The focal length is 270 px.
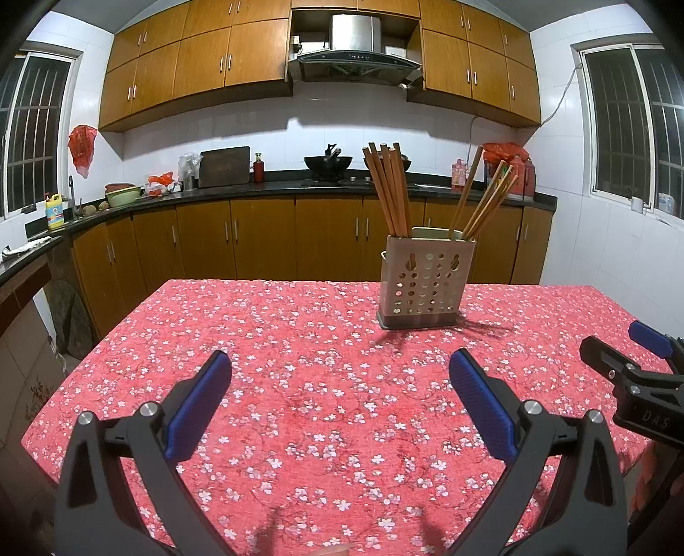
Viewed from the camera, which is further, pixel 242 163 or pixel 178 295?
pixel 242 163

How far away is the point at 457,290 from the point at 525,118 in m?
2.12

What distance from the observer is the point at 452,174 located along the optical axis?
6.176ft

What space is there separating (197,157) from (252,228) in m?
0.91

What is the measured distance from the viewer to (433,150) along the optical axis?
186.2 centimetres

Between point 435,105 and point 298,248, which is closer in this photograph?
point 298,248

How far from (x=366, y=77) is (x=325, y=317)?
186.8 cm

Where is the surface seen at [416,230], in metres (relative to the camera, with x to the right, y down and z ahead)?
(0.117, -0.074, 0.396)

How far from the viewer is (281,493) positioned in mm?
156

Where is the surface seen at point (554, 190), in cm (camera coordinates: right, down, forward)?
(166.9, -68.9, 149.0)

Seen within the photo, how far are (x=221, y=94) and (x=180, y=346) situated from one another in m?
1.85

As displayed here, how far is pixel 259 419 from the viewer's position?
228mm

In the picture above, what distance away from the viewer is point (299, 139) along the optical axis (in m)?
1.77

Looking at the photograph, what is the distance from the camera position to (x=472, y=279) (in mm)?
1681

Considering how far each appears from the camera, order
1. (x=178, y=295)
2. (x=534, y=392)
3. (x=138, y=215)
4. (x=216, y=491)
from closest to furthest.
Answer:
(x=216, y=491) → (x=534, y=392) → (x=178, y=295) → (x=138, y=215)

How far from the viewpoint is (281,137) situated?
5.744ft

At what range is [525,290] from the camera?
0.53m

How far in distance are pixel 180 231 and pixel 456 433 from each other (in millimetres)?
1677

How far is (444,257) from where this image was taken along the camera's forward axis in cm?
34.9

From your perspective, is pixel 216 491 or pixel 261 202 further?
pixel 261 202

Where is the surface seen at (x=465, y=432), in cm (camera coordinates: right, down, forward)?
(12.4, 15.4, 21.1)

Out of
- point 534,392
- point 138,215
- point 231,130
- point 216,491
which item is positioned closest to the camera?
point 216,491

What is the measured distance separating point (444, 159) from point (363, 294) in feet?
6.22
